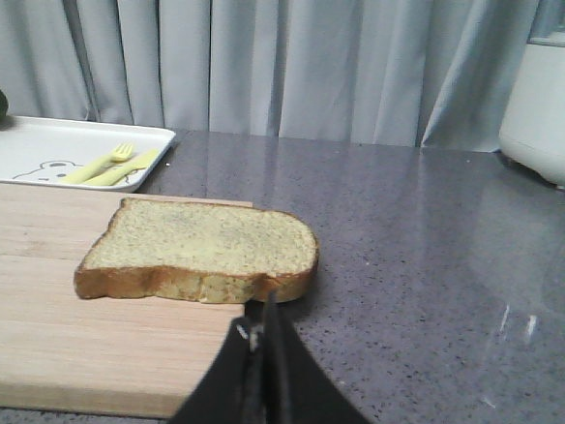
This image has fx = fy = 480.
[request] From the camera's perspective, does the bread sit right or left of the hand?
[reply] left
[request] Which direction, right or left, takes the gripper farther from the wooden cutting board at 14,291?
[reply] right
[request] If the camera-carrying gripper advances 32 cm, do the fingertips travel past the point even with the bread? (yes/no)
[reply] yes
